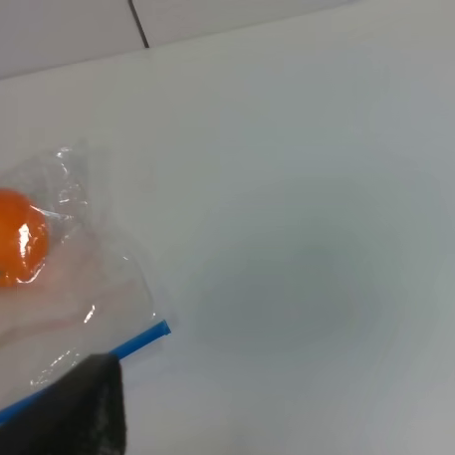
Counting only the direction the gripper points, the orange is ahead of the jaw tips by three hundred thirty-seven millimetres.
To reach the orange, the hand has to go left.
